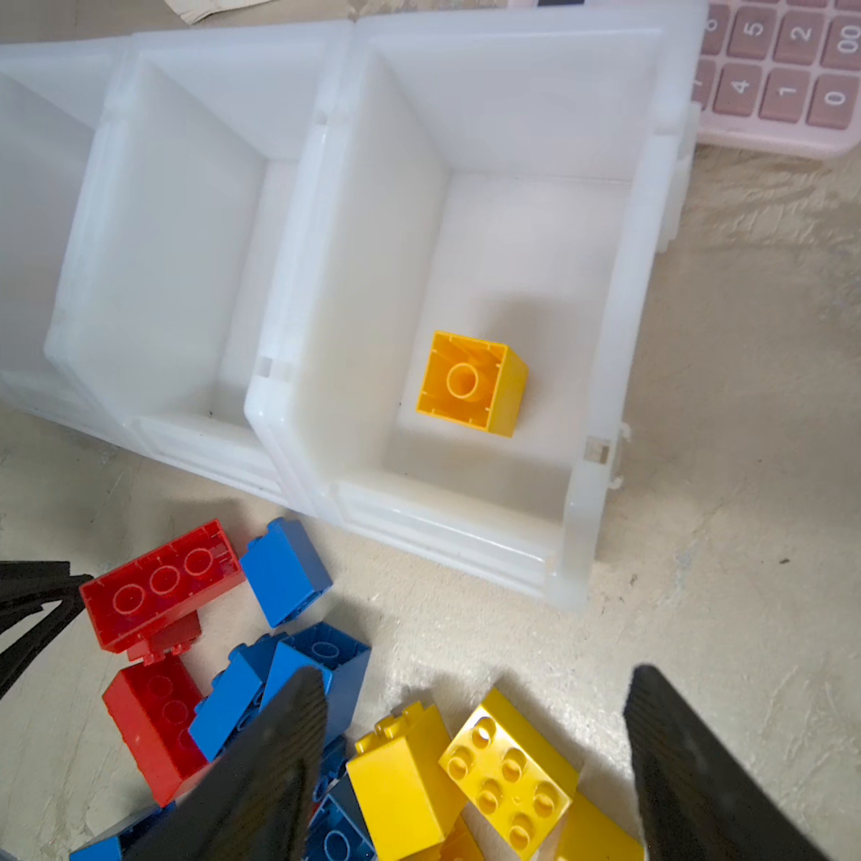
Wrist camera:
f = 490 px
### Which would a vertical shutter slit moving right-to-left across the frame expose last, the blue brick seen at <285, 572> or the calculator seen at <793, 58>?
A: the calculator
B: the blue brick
B

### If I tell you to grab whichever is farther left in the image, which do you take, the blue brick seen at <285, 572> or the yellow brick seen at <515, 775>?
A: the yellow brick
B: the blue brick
B

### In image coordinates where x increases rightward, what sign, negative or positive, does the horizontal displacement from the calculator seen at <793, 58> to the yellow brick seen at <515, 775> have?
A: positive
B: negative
B

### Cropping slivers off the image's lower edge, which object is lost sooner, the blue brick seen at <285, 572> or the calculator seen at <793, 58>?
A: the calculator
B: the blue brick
B

